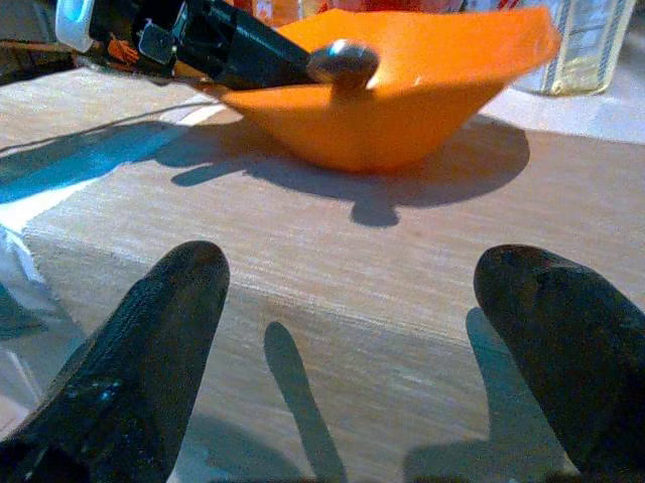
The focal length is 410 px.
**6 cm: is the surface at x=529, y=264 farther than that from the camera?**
Yes.

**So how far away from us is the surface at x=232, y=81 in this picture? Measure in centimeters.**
Approximately 19.2 cm.

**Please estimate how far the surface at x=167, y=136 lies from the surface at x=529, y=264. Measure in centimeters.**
I get 24.1 cm.

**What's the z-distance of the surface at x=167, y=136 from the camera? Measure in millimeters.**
Its depth is about 265 mm.

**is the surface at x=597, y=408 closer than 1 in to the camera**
No.

